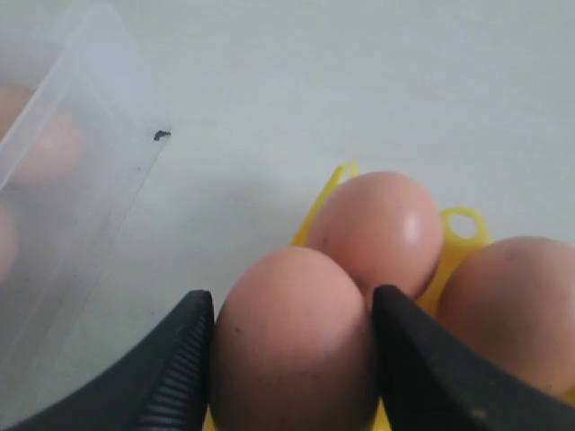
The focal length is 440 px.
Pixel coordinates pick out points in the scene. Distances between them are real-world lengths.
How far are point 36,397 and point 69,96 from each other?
117 mm

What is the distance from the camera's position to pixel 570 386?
0.12 meters

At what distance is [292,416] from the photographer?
0.09 meters

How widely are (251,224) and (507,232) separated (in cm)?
11.5

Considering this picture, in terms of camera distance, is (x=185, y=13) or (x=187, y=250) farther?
(x=185, y=13)

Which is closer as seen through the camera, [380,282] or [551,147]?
[380,282]

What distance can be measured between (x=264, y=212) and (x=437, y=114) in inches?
4.11

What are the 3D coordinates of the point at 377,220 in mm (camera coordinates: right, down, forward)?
(26, 7, 126)

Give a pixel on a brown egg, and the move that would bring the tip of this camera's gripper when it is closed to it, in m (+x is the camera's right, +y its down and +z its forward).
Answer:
(293, 346), offset (0.000, -0.003, -0.029)

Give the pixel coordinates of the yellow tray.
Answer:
(463, 224)

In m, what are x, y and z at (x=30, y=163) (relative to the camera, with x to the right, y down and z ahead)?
(-0.086, -0.011, 0.151)

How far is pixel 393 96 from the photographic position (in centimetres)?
23.7

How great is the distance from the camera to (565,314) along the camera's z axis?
111mm

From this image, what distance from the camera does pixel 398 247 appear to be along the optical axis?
123 millimetres

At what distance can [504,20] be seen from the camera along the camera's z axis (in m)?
0.26

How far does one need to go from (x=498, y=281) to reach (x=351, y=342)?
0.05 metres

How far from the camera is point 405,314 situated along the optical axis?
98 mm

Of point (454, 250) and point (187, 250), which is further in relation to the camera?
point (187, 250)

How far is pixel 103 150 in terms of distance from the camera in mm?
190
